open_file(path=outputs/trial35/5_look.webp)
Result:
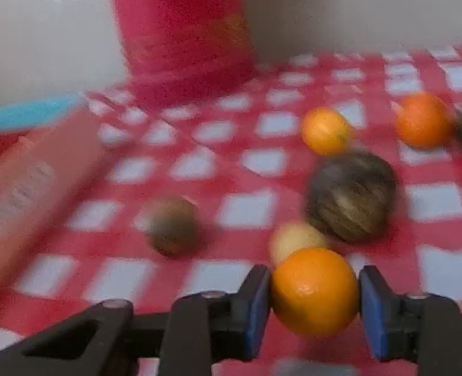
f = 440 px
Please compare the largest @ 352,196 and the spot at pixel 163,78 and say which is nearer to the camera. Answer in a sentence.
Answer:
It's the largest @ 352,196.
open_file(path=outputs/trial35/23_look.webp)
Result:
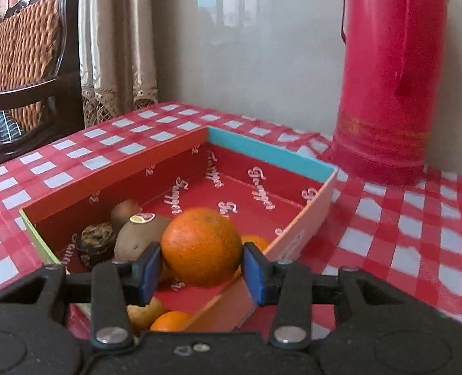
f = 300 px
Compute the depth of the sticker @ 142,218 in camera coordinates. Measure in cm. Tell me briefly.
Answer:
Somewhere near 22.4 cm.
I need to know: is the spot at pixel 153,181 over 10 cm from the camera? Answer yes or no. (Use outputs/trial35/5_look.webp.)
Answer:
yes
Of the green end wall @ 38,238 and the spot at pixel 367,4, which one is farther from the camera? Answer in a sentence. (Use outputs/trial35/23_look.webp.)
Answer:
The spot at pixel 367,4 is more distant.
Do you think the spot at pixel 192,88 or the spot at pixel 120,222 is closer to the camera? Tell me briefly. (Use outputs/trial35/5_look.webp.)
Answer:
The spot at pixel 120,222, it seems.
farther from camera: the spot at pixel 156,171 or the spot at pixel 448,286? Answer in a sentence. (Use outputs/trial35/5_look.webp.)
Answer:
The spot at pixel 156,171 is the farther one.
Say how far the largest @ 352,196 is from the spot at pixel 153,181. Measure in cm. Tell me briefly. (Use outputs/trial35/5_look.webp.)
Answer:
17.4 cm or so.
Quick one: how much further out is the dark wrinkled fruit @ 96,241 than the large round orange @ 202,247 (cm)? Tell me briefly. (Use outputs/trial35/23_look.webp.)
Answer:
About 10.1 cm.
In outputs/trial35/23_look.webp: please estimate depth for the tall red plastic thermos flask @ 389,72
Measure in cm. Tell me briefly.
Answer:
Roughly 30.7 cm.
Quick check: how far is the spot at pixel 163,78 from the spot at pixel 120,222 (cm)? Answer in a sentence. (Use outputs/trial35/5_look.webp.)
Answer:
It comes to 21.3 cm.
